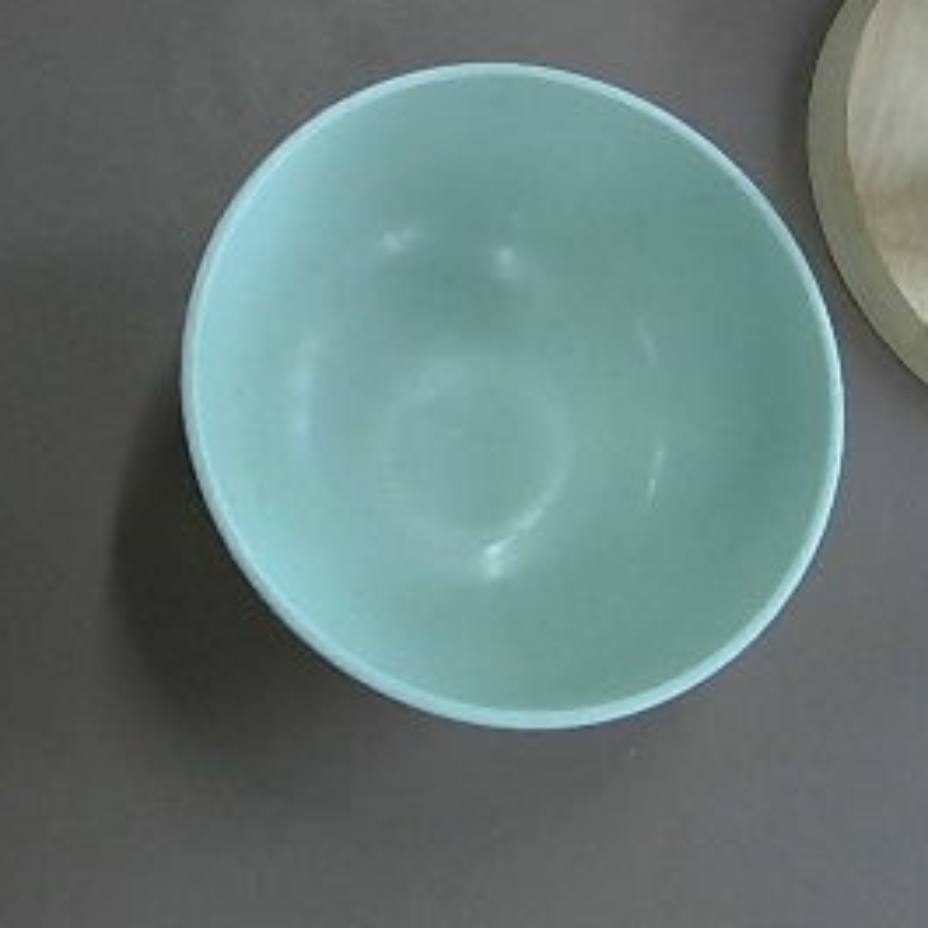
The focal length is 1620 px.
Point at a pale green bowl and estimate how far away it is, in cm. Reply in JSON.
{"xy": [509, 372], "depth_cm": 36.6}
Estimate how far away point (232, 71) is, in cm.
38.9
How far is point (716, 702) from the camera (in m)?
0.37
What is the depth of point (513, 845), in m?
0.35
